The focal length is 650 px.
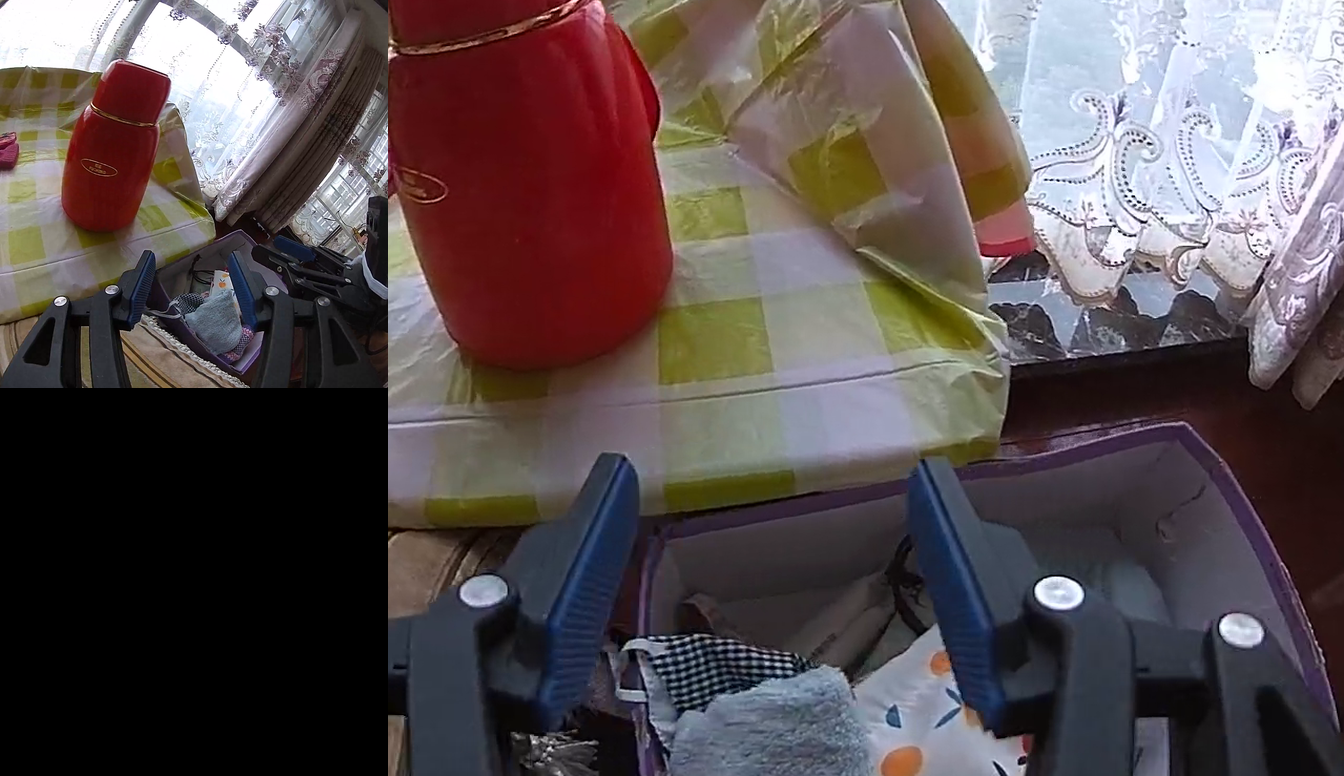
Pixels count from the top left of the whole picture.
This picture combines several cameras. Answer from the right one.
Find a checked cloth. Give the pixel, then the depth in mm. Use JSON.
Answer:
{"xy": [713, 662], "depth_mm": 255}

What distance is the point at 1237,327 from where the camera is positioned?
113.3 cm

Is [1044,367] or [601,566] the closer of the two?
[601,566]

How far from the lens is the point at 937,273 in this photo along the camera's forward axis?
34.9 centimetres

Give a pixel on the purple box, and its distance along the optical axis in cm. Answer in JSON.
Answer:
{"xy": [1248, 515], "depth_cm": 30.9}

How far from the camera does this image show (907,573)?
35.3 cm

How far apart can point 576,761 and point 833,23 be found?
0.418 m

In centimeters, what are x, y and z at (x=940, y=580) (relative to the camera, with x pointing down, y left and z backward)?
(3.2, -1.3, -10.3)

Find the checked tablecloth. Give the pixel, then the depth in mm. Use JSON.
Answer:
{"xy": [764, 316], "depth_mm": 333}

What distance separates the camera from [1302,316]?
908 mm

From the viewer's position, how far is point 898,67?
13.57 inches

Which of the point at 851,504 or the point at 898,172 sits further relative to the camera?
the point at 898,172

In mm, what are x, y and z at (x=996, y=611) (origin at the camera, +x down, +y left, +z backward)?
(31, -18, -84)

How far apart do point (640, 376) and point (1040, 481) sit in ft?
0.710

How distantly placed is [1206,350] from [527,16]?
1252 mm

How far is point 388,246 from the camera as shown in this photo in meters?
0.345

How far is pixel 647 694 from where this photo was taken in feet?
0.763

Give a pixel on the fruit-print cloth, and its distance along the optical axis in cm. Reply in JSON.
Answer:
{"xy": [931, 757], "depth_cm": 22.3}

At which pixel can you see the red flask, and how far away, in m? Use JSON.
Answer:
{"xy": [522, 137], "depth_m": 0.210}

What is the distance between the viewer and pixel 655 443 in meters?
0.278

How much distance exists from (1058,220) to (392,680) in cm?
102.4
